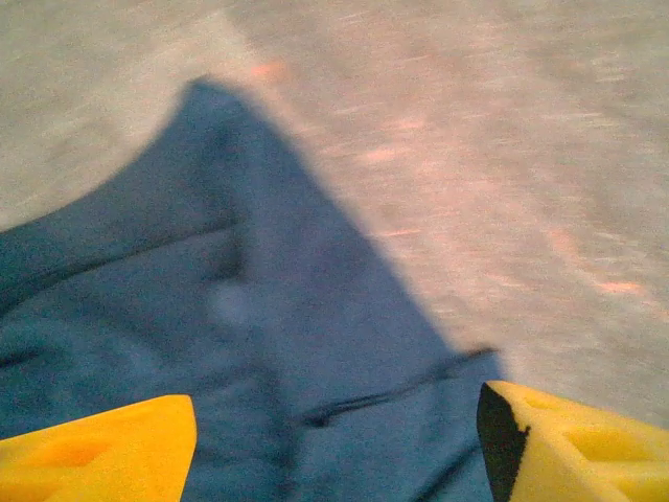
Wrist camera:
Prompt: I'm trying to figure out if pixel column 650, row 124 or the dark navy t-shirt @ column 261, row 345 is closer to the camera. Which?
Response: The dark navy t-shirt @ column 261, row 345.

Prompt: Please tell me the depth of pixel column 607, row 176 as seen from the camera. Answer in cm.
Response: 30.7 centimetres.

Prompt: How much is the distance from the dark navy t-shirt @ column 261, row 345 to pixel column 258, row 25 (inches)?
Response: 6.8 inches.

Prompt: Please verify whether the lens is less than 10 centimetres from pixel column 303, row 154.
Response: No.

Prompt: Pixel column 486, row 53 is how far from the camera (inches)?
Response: 10.1 inches.

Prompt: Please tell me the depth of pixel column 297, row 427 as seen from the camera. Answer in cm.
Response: 24.9 centimetres.

